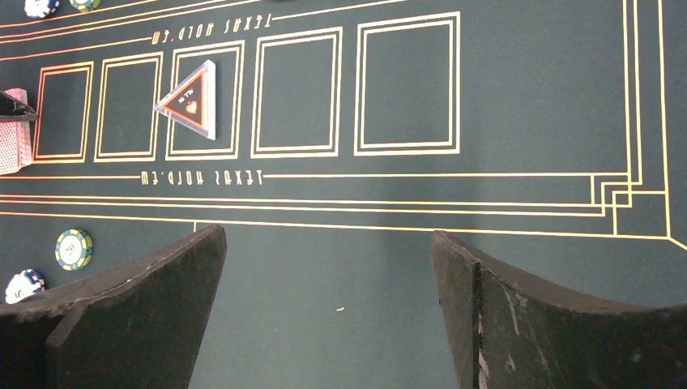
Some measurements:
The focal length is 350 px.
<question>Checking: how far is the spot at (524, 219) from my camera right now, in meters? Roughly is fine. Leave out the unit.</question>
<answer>0.23</answer>
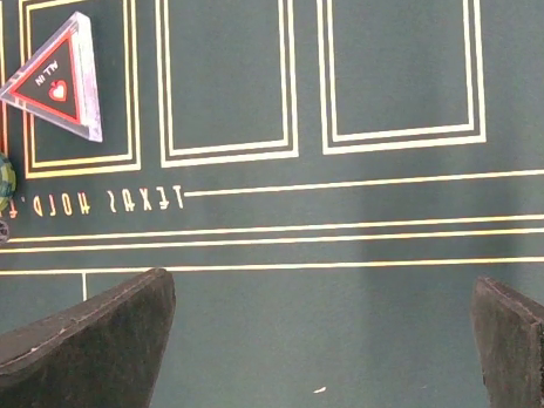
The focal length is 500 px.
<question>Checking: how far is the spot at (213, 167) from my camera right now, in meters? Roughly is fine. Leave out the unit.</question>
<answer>0.27</answer>
